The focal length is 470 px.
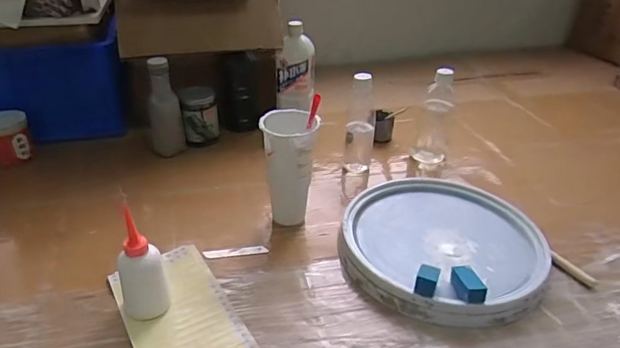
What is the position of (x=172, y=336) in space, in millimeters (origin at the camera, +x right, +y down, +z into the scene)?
(-176, 207, 571)

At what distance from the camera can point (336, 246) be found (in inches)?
29.29

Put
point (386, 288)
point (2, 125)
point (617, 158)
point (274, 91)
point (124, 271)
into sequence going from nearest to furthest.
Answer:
1. point (124, 271)
2. point (386, 288)
3. point (2, 125)
4. point (274, 91)
5. point (617, 158)

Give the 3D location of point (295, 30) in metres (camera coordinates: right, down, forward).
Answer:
(-0.035, -0.307, 1.017)

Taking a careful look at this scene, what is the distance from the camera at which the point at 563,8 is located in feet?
5.802

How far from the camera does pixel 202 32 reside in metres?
0.978

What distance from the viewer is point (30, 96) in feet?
3.211

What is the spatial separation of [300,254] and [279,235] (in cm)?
5.4

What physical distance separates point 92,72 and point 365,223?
0.671 metres

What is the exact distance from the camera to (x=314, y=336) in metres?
0.587

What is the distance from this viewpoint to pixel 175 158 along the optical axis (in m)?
0.988

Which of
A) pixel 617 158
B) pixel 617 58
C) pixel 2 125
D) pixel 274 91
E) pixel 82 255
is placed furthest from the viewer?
pixel 617 58

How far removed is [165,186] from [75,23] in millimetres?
383

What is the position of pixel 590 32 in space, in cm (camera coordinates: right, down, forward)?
(92.1, -46.8, 165.3)

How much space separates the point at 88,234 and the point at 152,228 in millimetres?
111

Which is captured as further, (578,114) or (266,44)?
(578,114)

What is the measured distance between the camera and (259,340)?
577 mm

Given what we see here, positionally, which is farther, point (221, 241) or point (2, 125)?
point (2, 125)

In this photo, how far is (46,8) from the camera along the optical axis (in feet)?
2.841

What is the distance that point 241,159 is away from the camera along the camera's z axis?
0.956 meters

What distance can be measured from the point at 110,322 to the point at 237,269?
19.0 centimetres

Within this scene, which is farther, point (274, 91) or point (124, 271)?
point (274, 91)

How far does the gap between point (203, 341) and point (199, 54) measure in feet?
2.089
